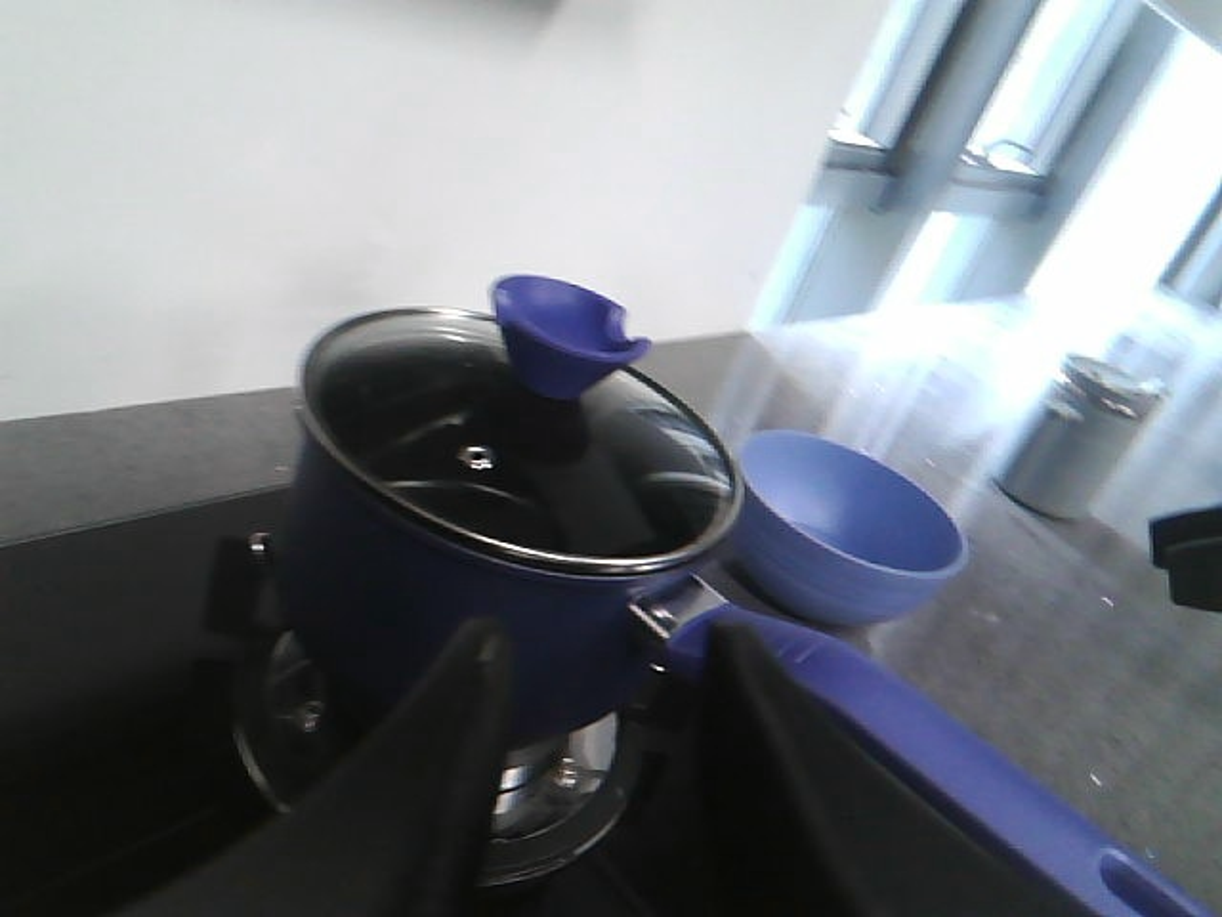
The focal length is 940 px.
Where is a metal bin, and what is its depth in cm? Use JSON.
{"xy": [1081, 428], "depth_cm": 78.2}
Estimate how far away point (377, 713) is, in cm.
32.4
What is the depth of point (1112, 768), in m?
0.540
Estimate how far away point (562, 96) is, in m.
0.626
